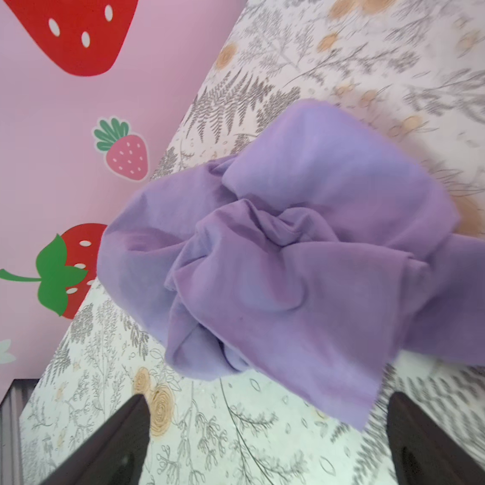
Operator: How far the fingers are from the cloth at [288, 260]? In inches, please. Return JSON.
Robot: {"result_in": 3.8}
